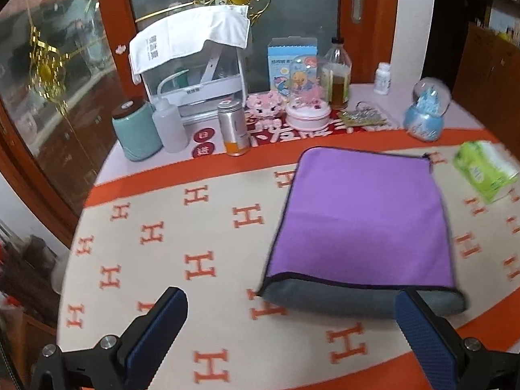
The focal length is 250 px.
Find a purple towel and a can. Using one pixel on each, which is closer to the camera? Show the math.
Purple towel: at (360, 221), depth ≈ 38.6 cm
Can: at (233, 127), depth ≈ 45.2 cm
Compare the depths: 38.6 < 45.2
Answer: purple towel
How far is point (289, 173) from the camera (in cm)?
46.3
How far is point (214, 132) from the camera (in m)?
0.570
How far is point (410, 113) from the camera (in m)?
0.514
